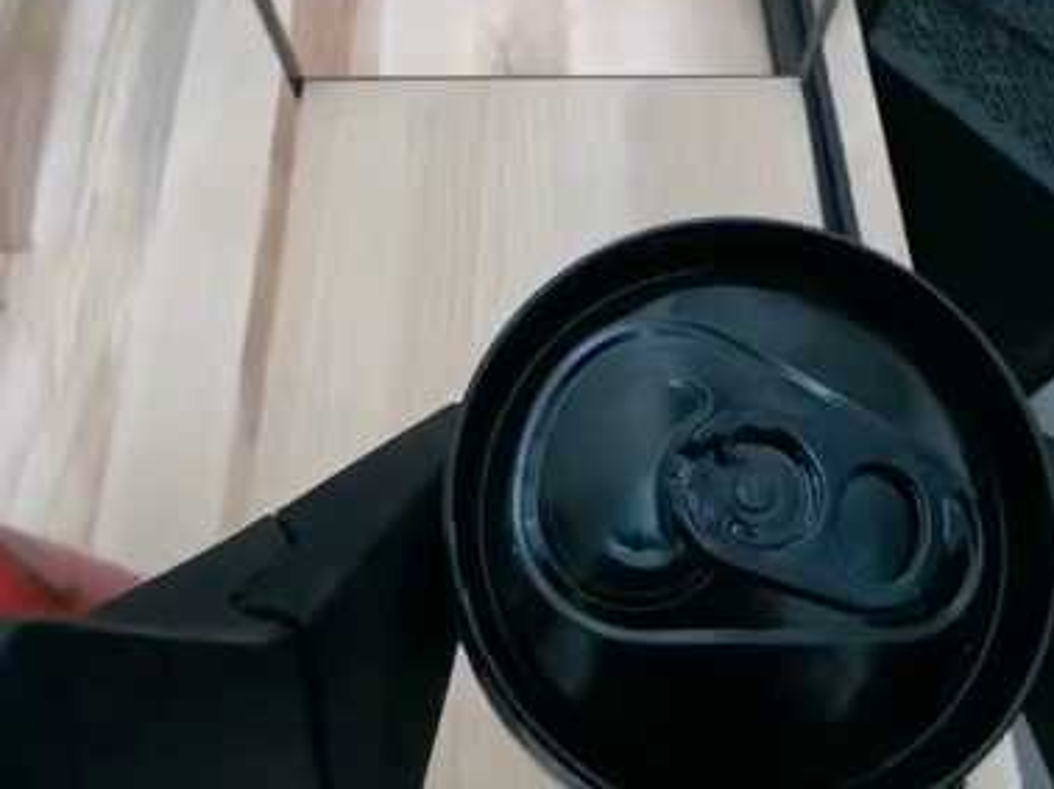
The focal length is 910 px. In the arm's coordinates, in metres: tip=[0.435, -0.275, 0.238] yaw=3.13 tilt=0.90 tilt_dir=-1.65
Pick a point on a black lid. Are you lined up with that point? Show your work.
Black lid: at (740, 494)
Where the gripper would land if lowered vertically: (722, 445)
Gap right in the picture ~ -0.006 m
Gap up in the picture ~ -0.017 m
Picture right, in the arm's axes = (cos(yaw), sin(yaw)) = (cos(3.13), sin(3.13)) = (-1.000, 0.012)
Picture up, in the arm's axes = (-sin(yaw), cos(yaw)) = (-0.012, -1.000)
Move = gap right * picture right + gap up * picture up = -0.006 * (-1.000, 0.012) + (-0.017) * (-0.012, -1.000) = (0.006, 0.017) m
New position = tip + move = (0.435, -0.275) + (0.006, 0.017) = (0.441, -0.258) m
Distance to move = sqrt(0.006**2 + 0.017**2) = 0.018 m
Lined up (within 0.02 m)? 0.018 < 0.02, so yes
